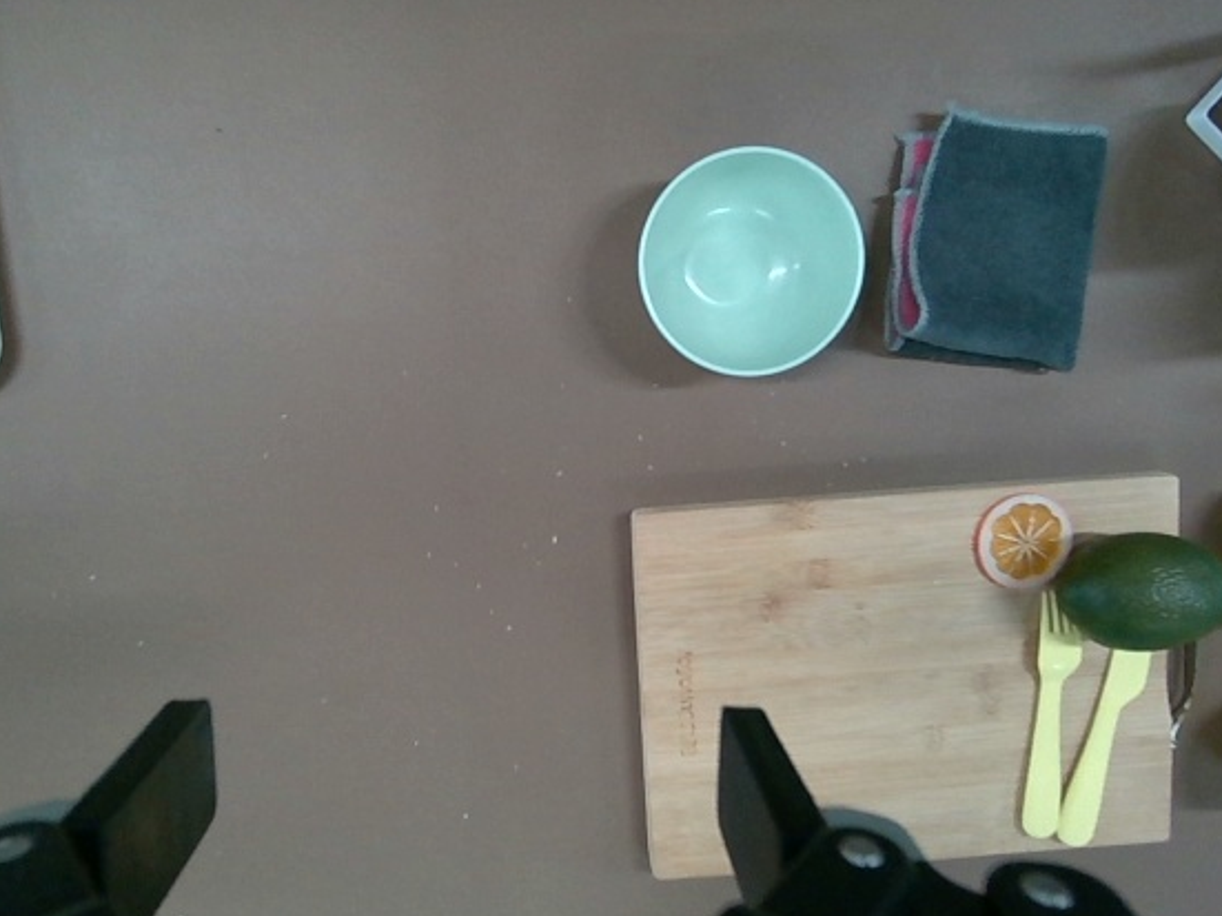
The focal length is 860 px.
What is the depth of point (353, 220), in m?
0.503
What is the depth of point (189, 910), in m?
0.555
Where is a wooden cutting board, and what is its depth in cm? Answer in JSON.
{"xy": [843, 615], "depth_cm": 51.9}
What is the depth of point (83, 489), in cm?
52.1
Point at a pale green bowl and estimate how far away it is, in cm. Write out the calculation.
Location: (750, 249)
Endpoints: (670, 342), (832, 181)
Size in the image = sqrt((832 - 670)**2 + (342 - 181)**2) = 228 px
Physical size ~ 11.9 cm
Distance = focal length * physical size / size in the image = 860 * 11.9 / 228 = 44.9 cm
